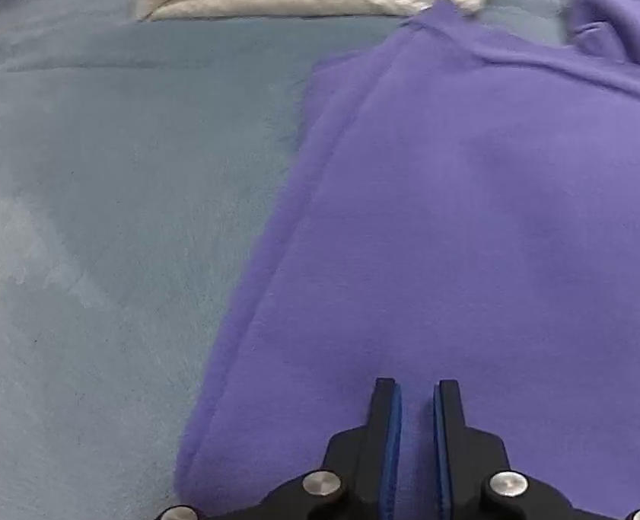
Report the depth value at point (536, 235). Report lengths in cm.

16.4 cm

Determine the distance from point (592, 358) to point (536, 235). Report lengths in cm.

5.4 cm

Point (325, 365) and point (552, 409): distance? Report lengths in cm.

7.6 cm

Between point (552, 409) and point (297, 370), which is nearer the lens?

point (552, 409)

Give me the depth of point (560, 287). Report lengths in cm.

15.1 cm

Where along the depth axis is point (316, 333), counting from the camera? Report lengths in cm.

16.1 cm

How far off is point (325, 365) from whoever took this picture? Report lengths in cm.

15.4 cm

